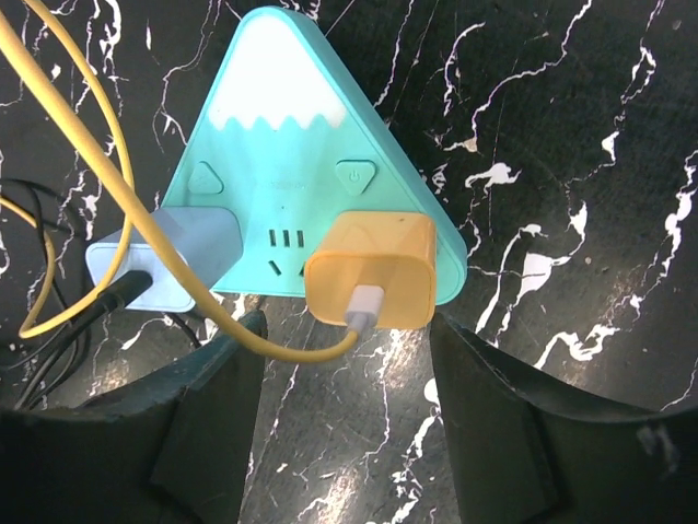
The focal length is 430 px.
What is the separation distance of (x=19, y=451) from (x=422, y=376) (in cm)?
19.5

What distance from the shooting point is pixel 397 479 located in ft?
0.78

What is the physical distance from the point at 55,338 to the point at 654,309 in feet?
1.07

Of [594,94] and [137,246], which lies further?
[594,94]

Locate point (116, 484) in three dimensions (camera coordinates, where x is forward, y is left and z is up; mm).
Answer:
(58, 32, -30)

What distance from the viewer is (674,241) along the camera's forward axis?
0.602ft

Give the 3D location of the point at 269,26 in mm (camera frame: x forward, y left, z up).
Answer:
(153, 28, 84)

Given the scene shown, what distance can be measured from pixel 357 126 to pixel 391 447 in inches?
6.72

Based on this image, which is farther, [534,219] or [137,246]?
[534,219]

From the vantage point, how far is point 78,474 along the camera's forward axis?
52 mm

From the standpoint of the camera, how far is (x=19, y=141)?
0.24 meters

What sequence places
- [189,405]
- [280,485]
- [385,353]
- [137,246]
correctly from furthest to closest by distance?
[280,485] → [385,353] → [137,246] → [189,405]

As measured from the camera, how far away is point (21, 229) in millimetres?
257

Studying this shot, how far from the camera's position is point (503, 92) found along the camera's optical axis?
0.19 meters

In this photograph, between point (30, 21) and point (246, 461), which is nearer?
point (246, 461)

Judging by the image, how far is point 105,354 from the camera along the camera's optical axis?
26.3cm

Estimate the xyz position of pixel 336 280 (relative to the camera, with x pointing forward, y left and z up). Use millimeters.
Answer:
(139, 4, -6)

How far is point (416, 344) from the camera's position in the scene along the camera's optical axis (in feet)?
0.71

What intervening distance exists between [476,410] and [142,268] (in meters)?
0.12

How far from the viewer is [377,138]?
162 mm

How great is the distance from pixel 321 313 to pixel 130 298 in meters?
0.07

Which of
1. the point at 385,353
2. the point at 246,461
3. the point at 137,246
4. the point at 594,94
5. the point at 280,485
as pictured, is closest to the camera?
the point at 246,461
